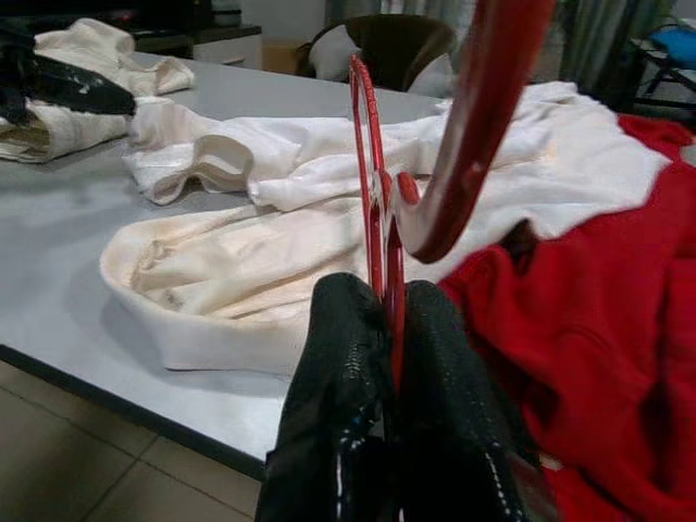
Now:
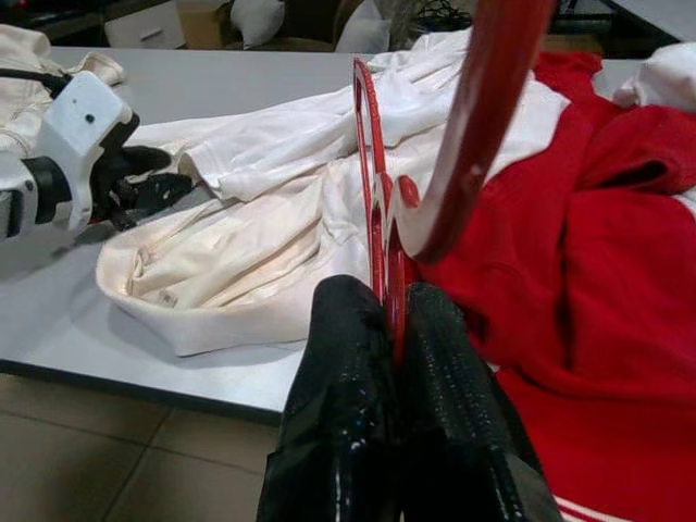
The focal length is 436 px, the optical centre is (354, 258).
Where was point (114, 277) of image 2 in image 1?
[120, 266]
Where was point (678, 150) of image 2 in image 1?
out of view
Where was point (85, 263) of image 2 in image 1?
[97, 248]
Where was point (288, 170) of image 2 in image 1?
[335, 187]
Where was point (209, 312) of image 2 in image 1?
[213, 322]
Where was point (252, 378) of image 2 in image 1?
[245, 414]
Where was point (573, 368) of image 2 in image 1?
[675, 490]
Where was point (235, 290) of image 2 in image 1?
[250, 305]
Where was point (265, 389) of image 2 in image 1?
[258, 431]
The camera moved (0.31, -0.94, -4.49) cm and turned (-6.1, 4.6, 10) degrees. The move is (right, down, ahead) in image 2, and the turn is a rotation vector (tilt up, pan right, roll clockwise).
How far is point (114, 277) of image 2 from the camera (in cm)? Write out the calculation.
In image 1: (120, 266)
Lens distortion: small
Corrected for the turn = (120, 266) rotated by (6.1, -4.6, -10) degrees = (74, 265)
Parallax in x = 74 - 114 = -40 px
Pixels from centre = 74 - 354 = -280 px
Depth = (focal length · move right - pixels from centre · move ahead) / parallax = (436 · 0.31 - (-280) · (-4.49)) / (-40) = (135.16 - 1257.2) / (-40) = -1122.04 / (-40) = 28.1 cm
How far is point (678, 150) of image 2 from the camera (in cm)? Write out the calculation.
In image 1: out of view, so can't triangulate
Depth ≈ 30.1 cm
